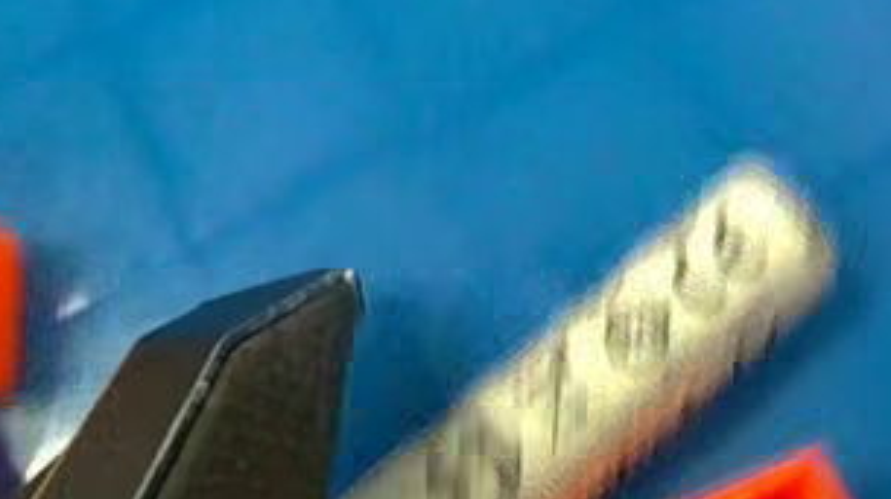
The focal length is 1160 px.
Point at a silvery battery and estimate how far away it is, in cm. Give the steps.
Pixel: (538, 439)
Opposite edges: (538, 341), (640, 457)
Size in the image = √((640 − 538)² + (457 − 341)²) = 154 px
Real size ≈ 1.4 cm
Distance from the camera = focal length × real size / size in the image = 1160 × 1.4 / 154 = 10.5 cm
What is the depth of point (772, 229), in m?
0.108
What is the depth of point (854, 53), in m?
0.126
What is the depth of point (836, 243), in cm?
11.7
